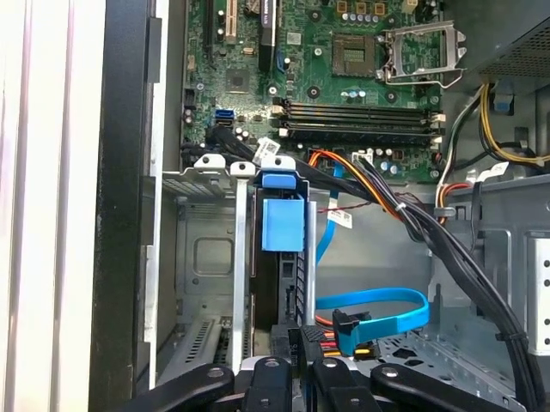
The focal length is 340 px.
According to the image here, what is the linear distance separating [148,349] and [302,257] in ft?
0.283

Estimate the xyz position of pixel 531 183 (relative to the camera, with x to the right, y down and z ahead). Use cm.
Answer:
(16.4, -1.8, 21.4)

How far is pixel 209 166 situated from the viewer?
16.9 centimetres

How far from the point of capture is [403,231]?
340mm

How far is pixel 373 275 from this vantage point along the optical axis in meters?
0.336

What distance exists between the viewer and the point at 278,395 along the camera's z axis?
92mm

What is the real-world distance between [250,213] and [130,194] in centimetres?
5.9

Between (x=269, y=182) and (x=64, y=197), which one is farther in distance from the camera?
(x=64, y=197)

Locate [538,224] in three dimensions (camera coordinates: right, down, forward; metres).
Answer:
(0.168, 0.008, 0.214)

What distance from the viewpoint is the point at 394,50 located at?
12.65 inches

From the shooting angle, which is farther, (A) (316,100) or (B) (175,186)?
(A) (316,100)

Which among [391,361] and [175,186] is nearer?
[175,186]

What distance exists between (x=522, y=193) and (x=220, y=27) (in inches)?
11.06

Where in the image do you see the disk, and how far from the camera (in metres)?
(265,284), 0.176 metres

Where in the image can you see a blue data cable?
[385,327]

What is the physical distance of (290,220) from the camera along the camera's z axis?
0.563 ft

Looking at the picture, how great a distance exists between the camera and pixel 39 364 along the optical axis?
1.012 ft

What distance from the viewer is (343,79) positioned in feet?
1.057

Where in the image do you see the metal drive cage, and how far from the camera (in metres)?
(216, 258), 0.323 metres

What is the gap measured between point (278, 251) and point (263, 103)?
185 millimetres

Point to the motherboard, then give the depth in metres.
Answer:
(344,77), 0.322 metres
